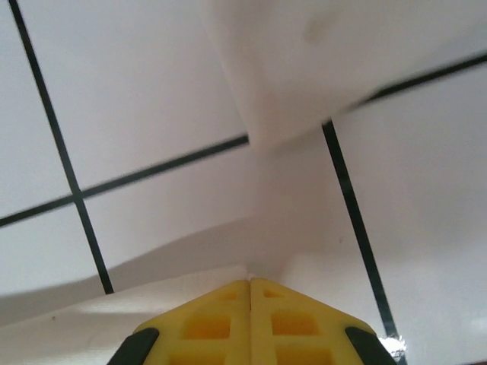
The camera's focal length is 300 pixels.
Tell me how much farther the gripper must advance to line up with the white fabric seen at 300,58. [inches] about 1.0 in
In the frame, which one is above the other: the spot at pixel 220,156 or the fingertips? the spot at pixel 220,156
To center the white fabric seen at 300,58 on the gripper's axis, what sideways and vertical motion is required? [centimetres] right 1.4 cm / up 6.7 cm
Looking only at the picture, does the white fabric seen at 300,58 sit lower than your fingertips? no
